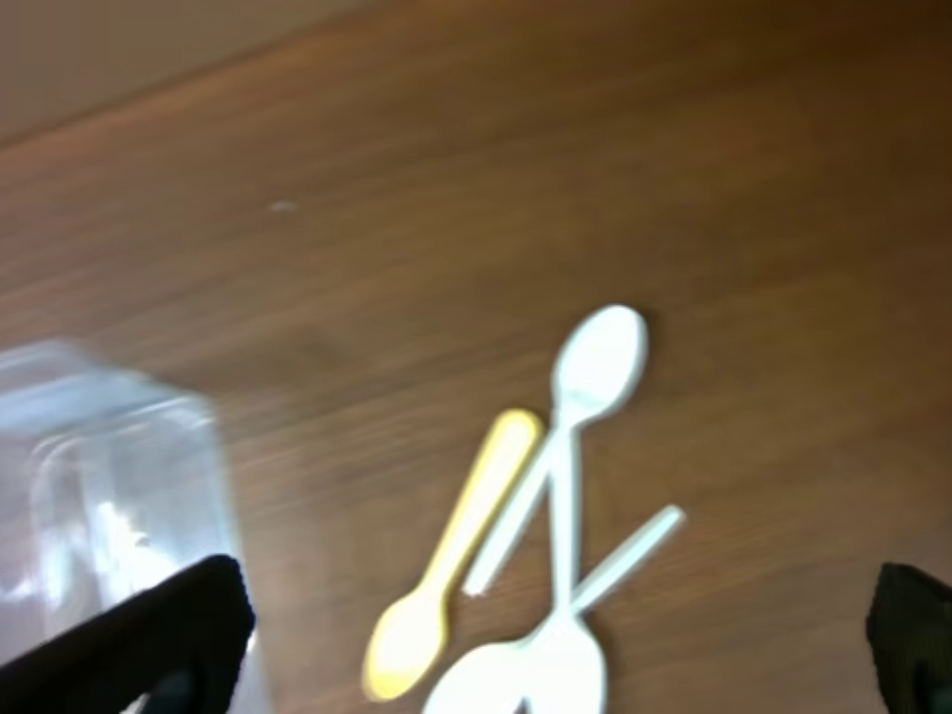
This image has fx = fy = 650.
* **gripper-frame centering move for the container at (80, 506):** left by 27.0 cm, down by 15.6 cm
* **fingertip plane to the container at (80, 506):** 21.7 cm
